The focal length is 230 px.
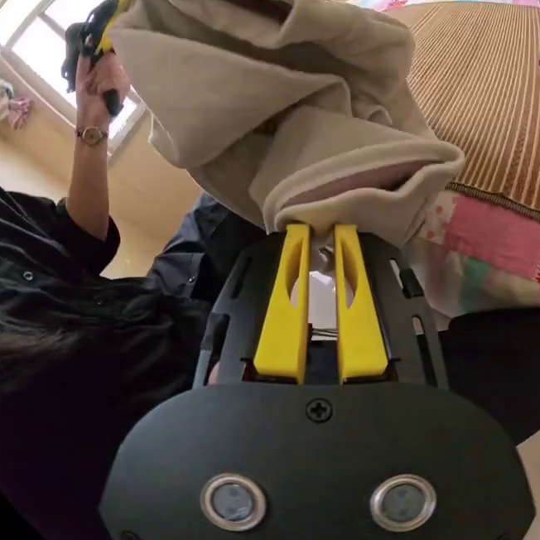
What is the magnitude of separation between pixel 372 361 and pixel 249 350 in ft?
0.120

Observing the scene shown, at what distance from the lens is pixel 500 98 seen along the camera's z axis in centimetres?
17.3

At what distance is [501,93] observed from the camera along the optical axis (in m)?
0.171

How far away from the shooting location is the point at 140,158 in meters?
1.624

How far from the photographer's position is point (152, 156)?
1652 mm

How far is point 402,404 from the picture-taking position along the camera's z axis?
0.151 feet

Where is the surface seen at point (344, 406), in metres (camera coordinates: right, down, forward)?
(0.016, 0.033, 0.049)

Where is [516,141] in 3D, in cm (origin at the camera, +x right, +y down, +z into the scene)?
(34.8, -17.3, 16.9)

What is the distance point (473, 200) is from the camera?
227 millimetres

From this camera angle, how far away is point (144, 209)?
6.020ft

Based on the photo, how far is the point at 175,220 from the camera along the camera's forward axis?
1.975 meters

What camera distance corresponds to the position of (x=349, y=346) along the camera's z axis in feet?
0.220

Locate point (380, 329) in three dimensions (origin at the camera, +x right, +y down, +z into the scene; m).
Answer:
(0.035, 0.020, 0.069)

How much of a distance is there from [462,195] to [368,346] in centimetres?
32.0

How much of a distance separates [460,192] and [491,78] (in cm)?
25.6

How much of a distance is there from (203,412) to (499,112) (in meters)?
0.468

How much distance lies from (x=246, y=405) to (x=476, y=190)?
0.359 metres
